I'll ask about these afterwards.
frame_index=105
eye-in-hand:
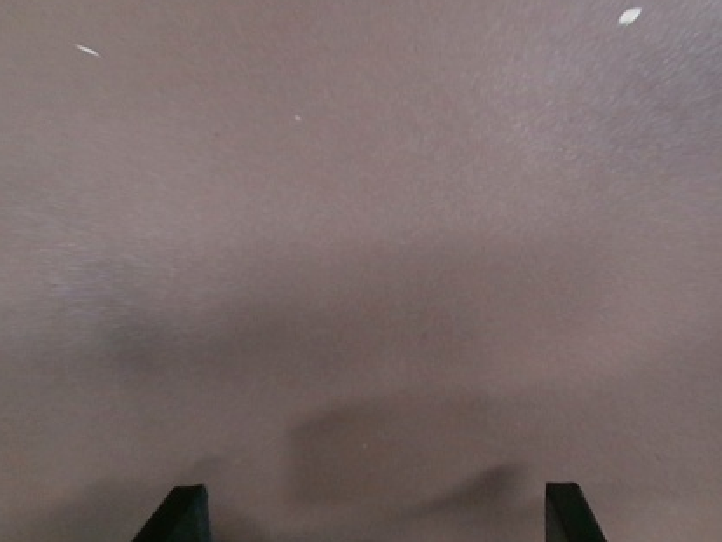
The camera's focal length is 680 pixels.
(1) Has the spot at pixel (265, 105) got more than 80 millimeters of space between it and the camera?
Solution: yes
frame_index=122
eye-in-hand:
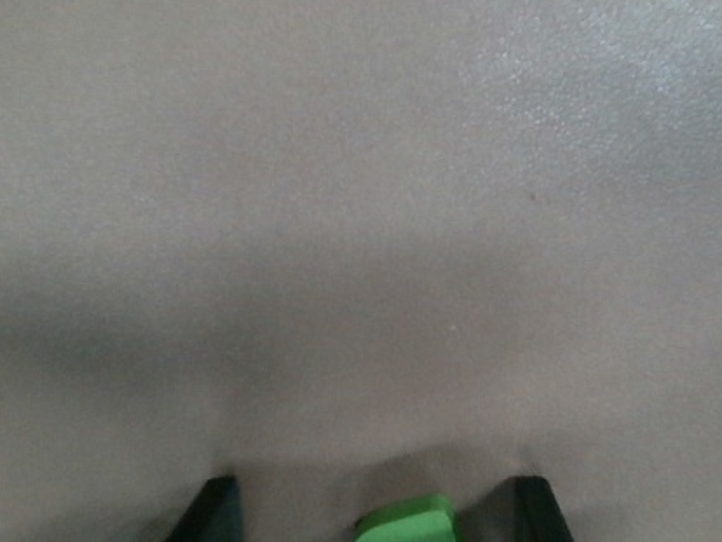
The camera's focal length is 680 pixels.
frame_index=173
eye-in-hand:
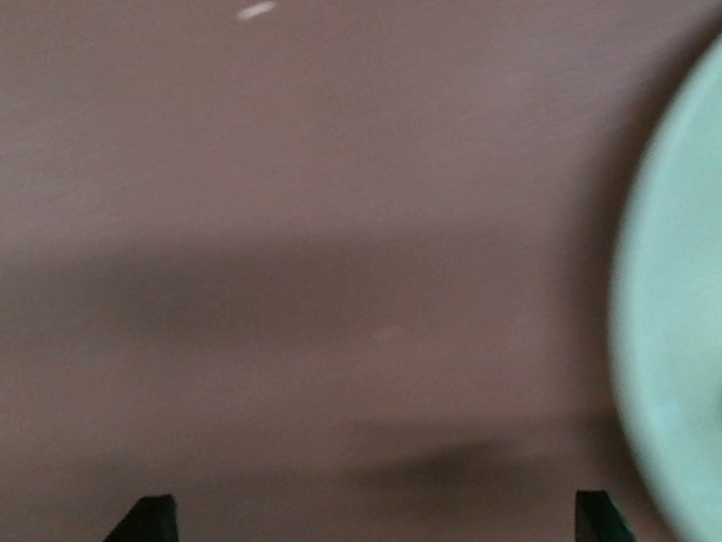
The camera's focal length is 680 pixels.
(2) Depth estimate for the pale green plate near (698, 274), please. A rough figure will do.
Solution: 176 millimeters
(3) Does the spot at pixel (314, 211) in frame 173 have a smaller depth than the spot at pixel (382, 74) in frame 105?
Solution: no
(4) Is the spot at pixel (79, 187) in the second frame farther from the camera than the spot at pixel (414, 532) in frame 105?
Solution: no
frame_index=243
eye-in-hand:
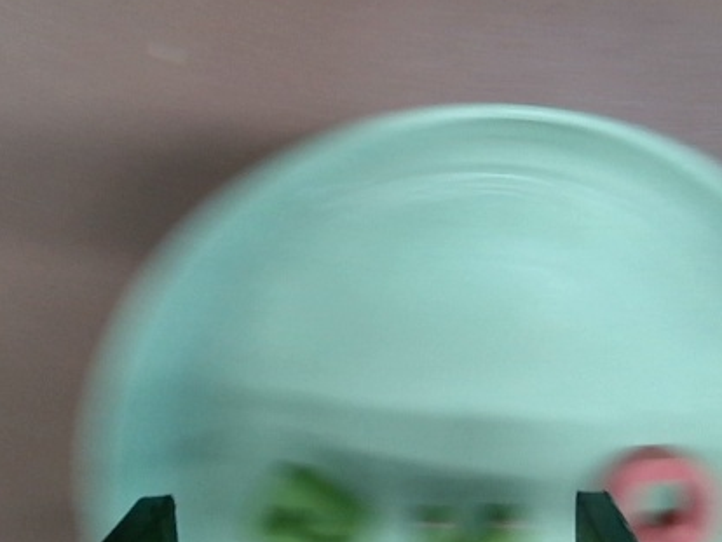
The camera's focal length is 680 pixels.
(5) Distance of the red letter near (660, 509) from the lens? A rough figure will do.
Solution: 181 millimeters
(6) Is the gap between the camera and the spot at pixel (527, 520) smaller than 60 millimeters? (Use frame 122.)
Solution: no
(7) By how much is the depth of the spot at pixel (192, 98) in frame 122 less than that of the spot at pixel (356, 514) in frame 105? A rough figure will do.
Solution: 31 millimeters
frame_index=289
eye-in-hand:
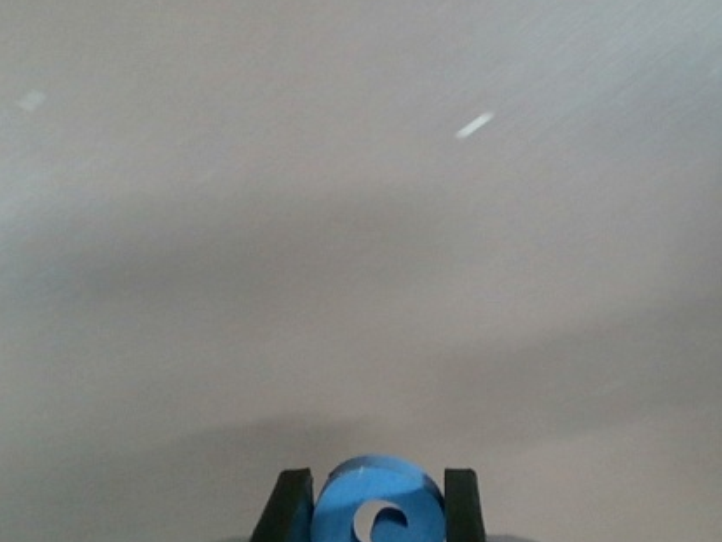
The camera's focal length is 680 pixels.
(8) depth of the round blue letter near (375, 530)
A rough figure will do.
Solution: 157 millimeters
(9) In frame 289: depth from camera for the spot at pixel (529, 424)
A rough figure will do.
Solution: 225 millimeters
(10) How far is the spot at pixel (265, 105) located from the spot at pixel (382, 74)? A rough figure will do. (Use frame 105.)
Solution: 30 millimeters
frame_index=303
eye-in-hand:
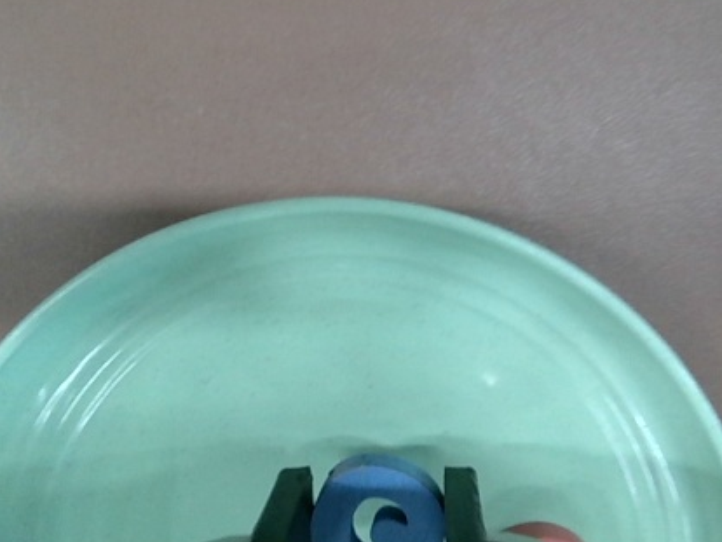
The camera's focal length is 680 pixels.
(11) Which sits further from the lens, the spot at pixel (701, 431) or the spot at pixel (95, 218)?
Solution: the spot at pixel (95, 218)
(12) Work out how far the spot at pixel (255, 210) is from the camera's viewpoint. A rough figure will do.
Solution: 150 millimeters
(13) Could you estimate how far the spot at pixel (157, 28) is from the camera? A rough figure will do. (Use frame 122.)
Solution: 146 millimeters
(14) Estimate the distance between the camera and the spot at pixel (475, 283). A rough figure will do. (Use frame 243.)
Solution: 178 millimeters
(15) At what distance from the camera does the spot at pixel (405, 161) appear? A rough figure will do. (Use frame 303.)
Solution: 168 millimeters
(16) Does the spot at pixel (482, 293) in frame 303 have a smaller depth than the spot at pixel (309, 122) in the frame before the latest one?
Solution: yes
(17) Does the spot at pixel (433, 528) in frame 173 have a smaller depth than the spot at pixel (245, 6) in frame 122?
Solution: no
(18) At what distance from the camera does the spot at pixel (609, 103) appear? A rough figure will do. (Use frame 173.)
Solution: 180 millimeters
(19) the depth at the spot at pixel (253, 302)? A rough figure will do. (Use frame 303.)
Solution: 168 millimeters
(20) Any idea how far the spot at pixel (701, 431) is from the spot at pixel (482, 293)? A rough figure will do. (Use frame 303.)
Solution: 61 millimeters
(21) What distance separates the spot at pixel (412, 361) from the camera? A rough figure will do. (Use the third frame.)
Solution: 195 millimeters
